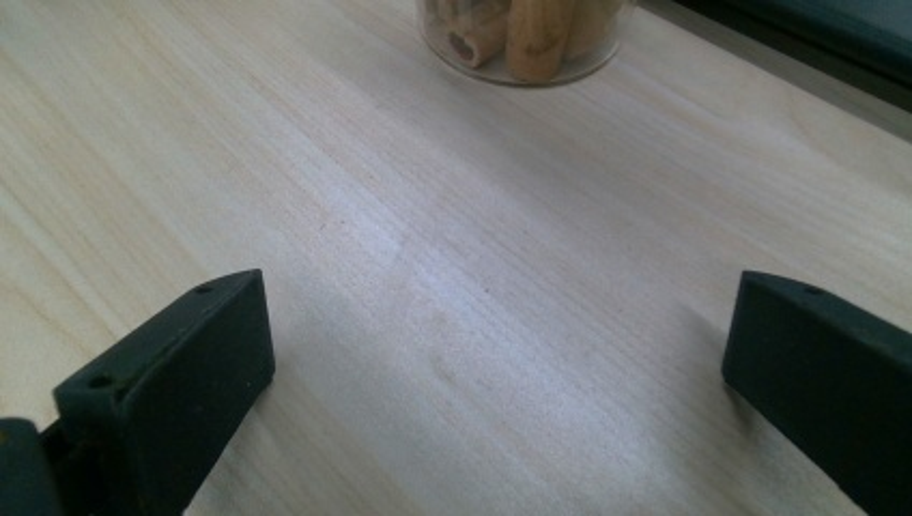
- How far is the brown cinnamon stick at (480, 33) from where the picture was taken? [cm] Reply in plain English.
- About 12.3 centimetres.
